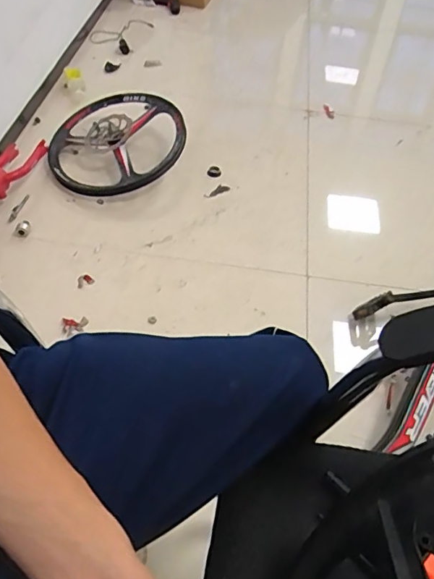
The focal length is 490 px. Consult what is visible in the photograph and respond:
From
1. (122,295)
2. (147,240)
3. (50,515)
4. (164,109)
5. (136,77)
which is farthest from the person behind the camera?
(136,77)

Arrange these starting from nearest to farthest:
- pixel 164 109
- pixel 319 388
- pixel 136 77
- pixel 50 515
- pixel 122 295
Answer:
pixel 50 515 < pixel 319 388 < pixel 122 295 < pixel 164 109 < pixel 136 77

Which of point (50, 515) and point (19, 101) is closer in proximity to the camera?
point (50, 515)

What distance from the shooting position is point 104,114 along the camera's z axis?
1.551m

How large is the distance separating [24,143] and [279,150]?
0.810 meters

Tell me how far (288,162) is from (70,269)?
774mm

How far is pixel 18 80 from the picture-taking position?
1.543 meters

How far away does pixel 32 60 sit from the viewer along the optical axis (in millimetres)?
1585

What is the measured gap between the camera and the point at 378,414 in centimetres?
105.0

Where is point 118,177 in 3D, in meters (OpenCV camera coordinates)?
(-0.275, -0.314, 1.375)

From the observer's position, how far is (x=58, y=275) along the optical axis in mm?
1202

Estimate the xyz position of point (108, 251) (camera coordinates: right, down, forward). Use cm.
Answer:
(-27.8, -9.9, 126.6)

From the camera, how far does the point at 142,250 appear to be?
50.26 inches

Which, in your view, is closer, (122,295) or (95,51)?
(122,295)

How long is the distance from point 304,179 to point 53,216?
0.752 metres

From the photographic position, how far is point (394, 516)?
0.379 meters

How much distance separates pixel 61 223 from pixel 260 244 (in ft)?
1.756

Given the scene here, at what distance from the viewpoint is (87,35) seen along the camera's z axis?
6.363 feet

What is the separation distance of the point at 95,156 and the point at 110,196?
0.200m

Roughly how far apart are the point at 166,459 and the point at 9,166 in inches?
50.47

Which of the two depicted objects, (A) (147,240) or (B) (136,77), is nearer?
(A) (147,240)

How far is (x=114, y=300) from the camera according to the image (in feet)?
3.809

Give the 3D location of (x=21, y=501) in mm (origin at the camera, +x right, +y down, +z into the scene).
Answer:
(-122, 132, 313)
